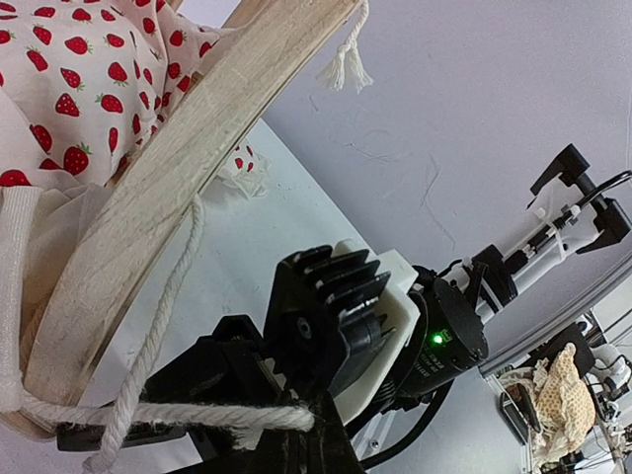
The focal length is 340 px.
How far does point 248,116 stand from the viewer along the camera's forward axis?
3.35 inches

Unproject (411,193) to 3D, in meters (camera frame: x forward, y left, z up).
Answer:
(0.703, -0.223, 0.083)

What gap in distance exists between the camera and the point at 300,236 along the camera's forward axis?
1.773ft

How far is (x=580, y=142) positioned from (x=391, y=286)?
70.3 centimetres

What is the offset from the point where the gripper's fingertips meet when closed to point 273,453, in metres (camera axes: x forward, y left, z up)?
(-0.032, 0.006, 0.005)

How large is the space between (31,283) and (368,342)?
0.359ft

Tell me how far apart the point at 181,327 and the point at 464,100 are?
664 mm

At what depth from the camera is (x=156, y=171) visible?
0.249ft

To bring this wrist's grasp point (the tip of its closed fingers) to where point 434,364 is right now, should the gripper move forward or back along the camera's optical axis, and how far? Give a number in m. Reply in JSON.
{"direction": "forward", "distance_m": 0.066}

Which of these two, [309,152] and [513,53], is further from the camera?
[309,152]

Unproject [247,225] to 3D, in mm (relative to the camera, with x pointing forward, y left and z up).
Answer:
(464, 84, 8)

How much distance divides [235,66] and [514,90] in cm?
70.4

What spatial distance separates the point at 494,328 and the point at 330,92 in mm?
665

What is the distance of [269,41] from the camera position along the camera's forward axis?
0.080 m

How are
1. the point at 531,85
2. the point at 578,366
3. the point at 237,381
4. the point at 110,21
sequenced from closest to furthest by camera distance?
the point at 237,381 → the point at 110,21 → the point at 531,85 → the point at 578,366

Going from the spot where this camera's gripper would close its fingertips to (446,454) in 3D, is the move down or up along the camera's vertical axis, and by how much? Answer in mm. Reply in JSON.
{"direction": "down", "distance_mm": 276}

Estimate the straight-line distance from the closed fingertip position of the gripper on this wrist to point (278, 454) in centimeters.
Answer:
3.3

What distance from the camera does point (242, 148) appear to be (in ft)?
1.556

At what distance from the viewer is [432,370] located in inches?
6.33

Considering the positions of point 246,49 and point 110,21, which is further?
point 110,21

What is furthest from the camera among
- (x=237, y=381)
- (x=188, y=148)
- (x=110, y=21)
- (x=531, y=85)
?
(x=531, y=85)

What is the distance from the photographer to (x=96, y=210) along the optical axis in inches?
4.33

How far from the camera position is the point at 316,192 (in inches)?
27.68

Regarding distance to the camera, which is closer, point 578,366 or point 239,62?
point 239,62

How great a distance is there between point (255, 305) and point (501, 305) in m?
0.257

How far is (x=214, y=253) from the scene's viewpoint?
38.4cm

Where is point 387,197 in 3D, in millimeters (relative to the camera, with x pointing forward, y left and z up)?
(726, -175, 76)
